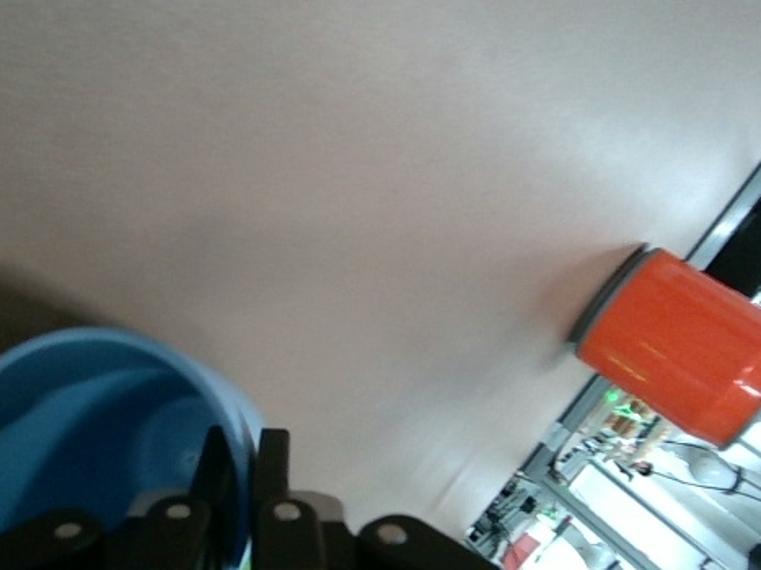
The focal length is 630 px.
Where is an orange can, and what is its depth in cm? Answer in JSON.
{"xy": [667, 333], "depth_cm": 74.8}
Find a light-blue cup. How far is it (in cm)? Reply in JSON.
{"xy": [88, 419], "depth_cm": 20.4}
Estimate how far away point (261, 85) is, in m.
0.186
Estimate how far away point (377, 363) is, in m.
0.384
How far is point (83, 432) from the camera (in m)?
0.204
